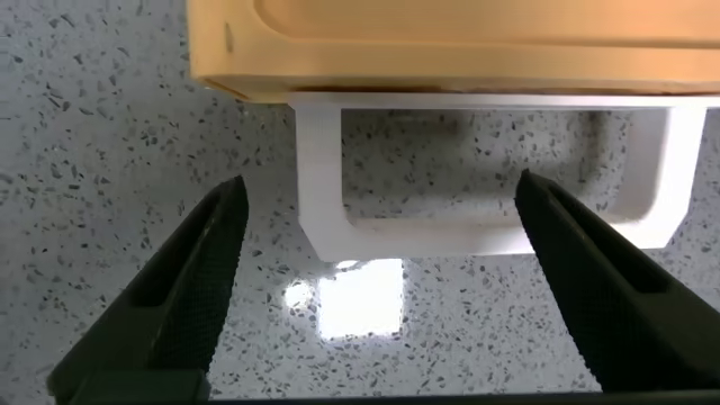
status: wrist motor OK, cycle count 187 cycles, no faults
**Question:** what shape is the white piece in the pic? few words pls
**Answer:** U-shaped, with rounded inner corners

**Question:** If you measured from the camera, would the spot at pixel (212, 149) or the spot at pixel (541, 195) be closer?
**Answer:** the spot at pixel (541, 195)

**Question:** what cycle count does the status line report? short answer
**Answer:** 187 cycles

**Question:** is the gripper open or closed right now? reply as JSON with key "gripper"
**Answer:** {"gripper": "open"}

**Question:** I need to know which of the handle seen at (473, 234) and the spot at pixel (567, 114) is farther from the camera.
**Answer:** the spot at pixel (567, 114)

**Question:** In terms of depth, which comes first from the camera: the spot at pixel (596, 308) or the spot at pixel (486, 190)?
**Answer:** the spot at pixel (596, 308)

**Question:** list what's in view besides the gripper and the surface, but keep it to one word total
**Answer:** drawer

